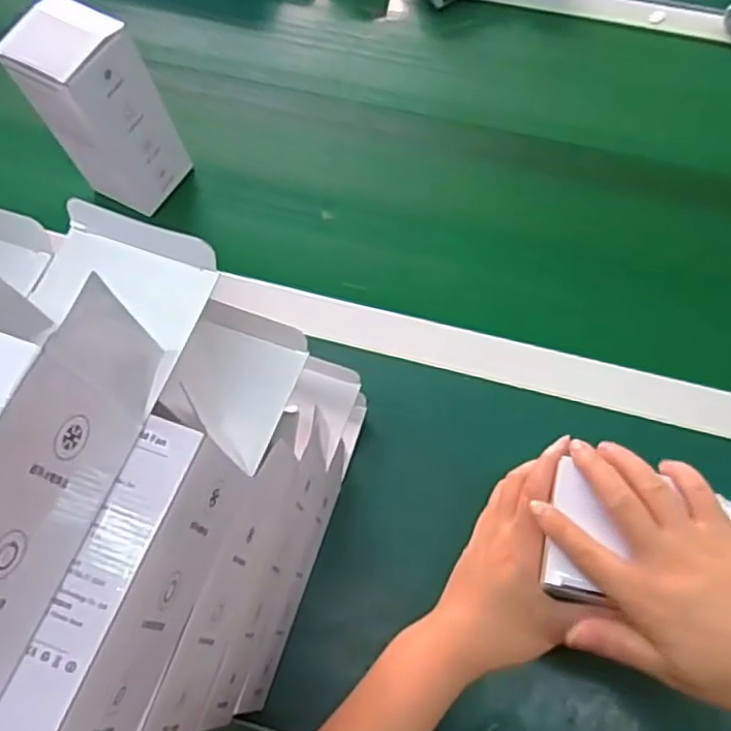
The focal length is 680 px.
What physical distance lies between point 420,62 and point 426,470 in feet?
1.453

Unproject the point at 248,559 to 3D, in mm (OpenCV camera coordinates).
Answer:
(-60, 102, 359)

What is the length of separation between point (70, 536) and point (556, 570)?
0.232m

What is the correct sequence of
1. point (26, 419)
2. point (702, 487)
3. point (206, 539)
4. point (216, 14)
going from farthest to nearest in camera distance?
point (216, 14) → point (702, 487) → point (206, 539) → point (26, 419)

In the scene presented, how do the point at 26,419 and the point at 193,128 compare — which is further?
the point at 193,128

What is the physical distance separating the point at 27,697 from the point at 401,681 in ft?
0.605

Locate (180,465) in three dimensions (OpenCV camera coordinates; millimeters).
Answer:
(-70, 38, 263)

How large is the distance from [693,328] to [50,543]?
67.1cm

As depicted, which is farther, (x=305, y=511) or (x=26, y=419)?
(x=305, y=511)

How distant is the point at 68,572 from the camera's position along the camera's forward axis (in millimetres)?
248

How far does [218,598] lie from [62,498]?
0.125 m

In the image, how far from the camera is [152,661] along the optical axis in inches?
11.10

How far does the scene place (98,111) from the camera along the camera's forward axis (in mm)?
555

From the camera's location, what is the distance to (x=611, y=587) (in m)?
0.325

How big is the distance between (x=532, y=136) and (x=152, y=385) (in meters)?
0.576

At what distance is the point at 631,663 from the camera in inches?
12.57

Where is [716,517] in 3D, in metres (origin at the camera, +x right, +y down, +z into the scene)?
(0.179, 0.078, 0.332)

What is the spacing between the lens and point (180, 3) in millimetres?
890

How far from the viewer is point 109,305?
0.790 ft

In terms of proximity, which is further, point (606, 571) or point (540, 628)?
point (540, 628)

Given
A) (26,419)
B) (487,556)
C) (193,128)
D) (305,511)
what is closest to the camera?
(26,419)

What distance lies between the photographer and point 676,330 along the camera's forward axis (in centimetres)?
71.8

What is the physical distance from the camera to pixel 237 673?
399 mm
